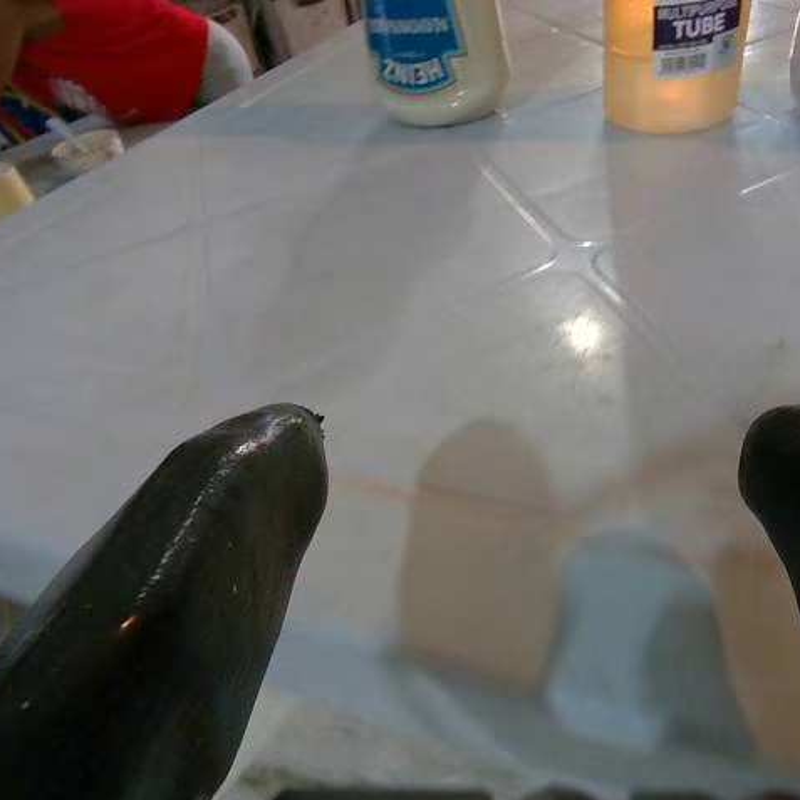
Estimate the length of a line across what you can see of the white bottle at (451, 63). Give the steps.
True size ~ 5.6 cm
Edge pixels: (373, 63), (507, 63)
Size in the image = 507 - 373 = 134 px
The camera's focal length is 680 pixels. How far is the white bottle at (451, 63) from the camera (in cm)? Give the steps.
Depth = focal length * true size / size in the image = 680 * 5.6 / 134 = 28.4 cm
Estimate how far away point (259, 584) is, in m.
0.078
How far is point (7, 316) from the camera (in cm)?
21.5
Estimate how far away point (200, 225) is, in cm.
24.7
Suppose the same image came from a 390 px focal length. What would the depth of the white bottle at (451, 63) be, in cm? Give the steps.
Depth = focal length * true size / size in the image = 390 * 5.6 / 134 = 16.3 cm
